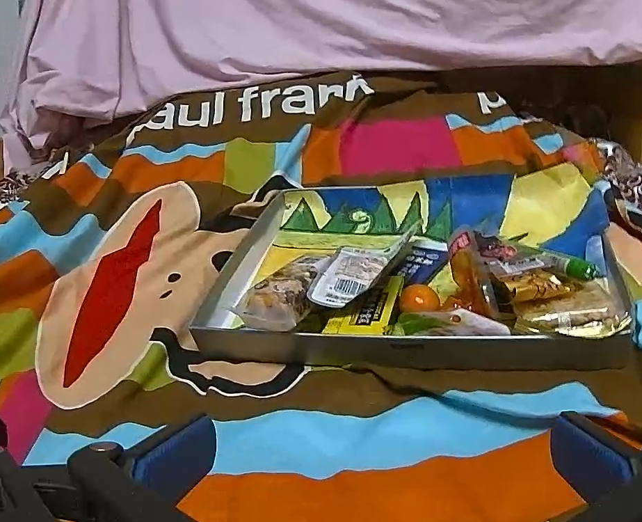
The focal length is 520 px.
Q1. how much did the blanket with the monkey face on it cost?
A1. i can't tell what the blanket cost from the photo.

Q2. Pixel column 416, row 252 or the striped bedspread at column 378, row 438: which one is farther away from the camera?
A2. pixel column 416, row 252

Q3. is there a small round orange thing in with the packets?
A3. yes, there's a round orange one among the packets.

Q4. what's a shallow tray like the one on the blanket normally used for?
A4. holding or carrying small things

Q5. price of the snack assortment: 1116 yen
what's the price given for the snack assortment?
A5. the snack assortment is priced at 1116 yen.

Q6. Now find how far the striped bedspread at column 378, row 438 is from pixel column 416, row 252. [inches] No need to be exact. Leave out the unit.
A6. 9

